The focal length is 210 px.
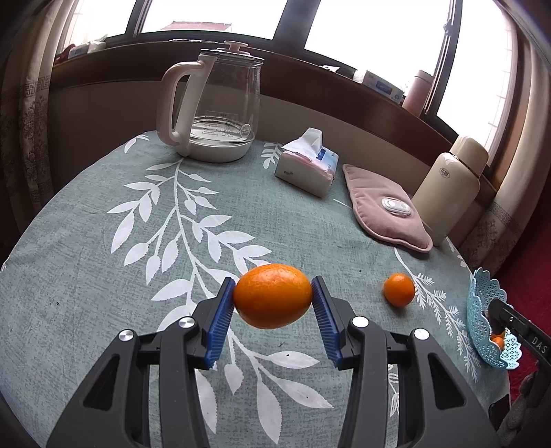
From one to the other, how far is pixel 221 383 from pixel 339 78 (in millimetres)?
586

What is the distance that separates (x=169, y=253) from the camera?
0.179 m

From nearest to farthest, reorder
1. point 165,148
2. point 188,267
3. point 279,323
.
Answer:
1. point 279,323
2. point 188,267
3. point 165,148

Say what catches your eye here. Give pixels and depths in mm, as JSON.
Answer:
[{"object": "small orange", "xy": [398, 289], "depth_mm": 200}]

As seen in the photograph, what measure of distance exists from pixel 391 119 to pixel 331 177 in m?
0.342

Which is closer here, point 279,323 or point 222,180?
point 279,323

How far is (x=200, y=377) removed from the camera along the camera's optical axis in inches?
4.44

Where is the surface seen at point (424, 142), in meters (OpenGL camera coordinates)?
(0.463, 0.260, -0.487)

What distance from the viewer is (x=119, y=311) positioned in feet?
0.401

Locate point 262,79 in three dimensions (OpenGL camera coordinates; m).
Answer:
(-0.025, 0.354, -0.417)

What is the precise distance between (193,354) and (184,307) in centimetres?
9.5

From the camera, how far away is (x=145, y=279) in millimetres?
152

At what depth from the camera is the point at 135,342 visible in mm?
61

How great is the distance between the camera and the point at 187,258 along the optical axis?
0.181 m

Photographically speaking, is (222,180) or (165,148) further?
(165,148)

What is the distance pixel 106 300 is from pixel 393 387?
263mm

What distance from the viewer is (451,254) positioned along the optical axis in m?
0.357

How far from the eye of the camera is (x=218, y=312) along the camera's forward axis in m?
0.087
